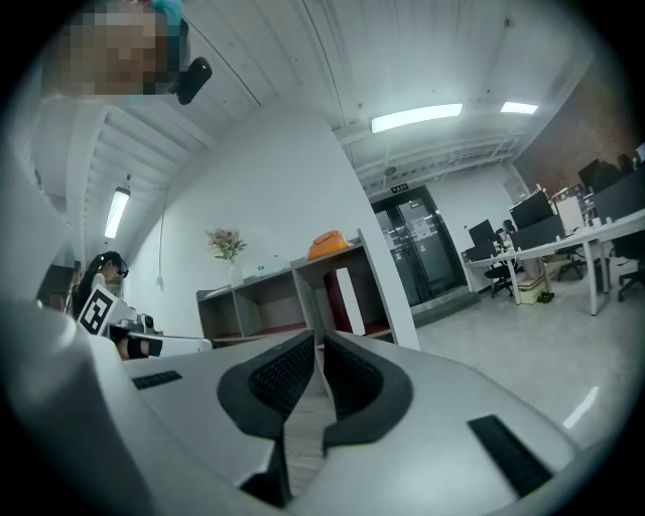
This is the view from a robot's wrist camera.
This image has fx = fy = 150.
1. How far is point 251,220 from the book at 343,299? Roughly is fine. Tell me briefly.
About 2 ft.
2. Where along the depth axis is point 428,266, counting from the camera? Roughly is fine. Tell me briefly.
Roughly 9 ft from the viewpoint.
3. How far is point 435,233 away from point 309,265? Roughly is fine. Tell me briefly.
I get 12 ft.
4. Which has the larger depth value, the book at 343,299 or point 435,233? Tell me briefly.
point 435,233
5. What depth does the camera see point 203,147 at? Roughly is fine. Tell me briefly.
It's roughly 4 ft from the lens.
6. Find out if point 251,220 is farther than 4 ft from the camera
Nope
7. Where along the depth axis is point 416,306, counting from the camera? Roughly is fine. Tell me briefly.
The depth is 9 ft.
8. Need depth of point 434,341 from the camera. Roughly is fine. Tell me briefly.
About 6 ft from the camera.
